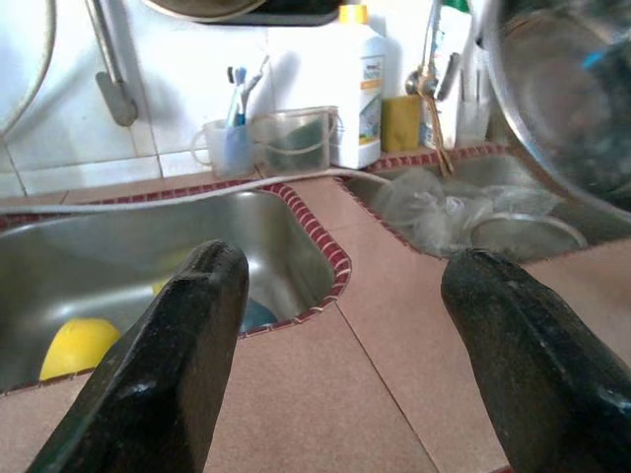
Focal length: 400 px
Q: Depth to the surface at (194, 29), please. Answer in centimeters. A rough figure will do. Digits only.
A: 55
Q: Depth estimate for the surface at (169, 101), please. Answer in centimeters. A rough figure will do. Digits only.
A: 58
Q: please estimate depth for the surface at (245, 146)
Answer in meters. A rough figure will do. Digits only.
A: 0.58
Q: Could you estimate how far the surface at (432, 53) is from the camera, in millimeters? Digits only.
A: 641
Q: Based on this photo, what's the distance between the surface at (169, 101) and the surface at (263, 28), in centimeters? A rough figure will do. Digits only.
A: 17
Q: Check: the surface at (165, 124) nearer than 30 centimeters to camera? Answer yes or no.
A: no
